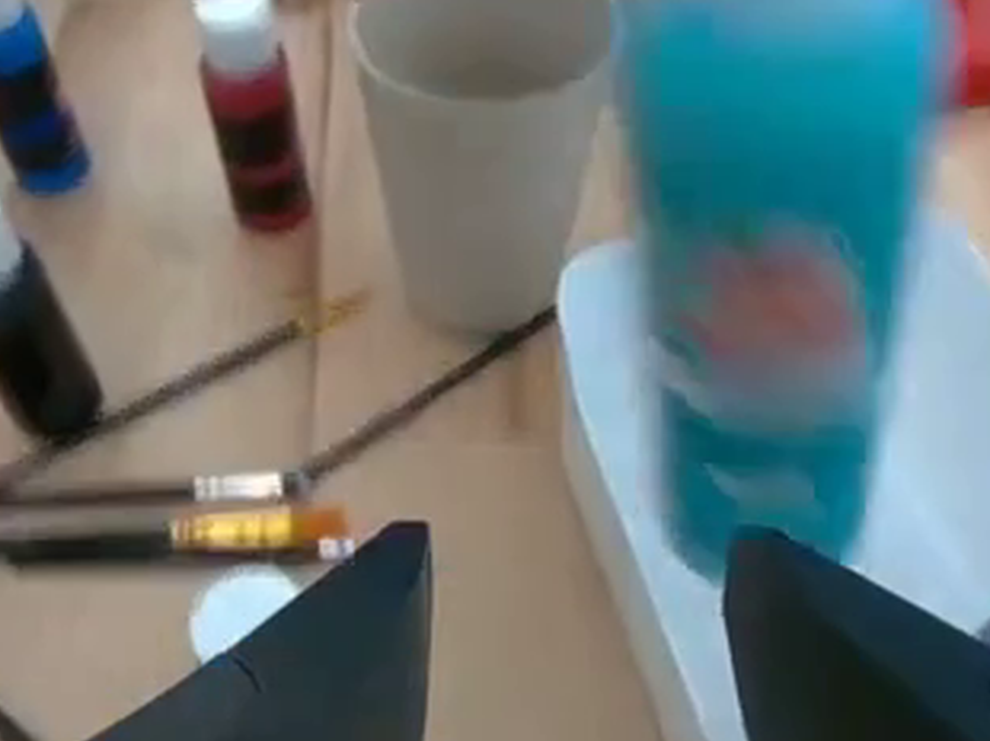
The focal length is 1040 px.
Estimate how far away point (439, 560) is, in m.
0.355
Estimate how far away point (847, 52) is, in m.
0.132
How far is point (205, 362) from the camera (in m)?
0.401
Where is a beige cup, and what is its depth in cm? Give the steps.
Location: (483, 23)
Opposite edges: (372, 137), (589, 137)
Size in the image = 589 − 372 = 217 px
Actual size ≈ 6.9 cm
Distance = focal length × actual size / size in the image = 1040 × 6.9 / 217 = 33.1 cm
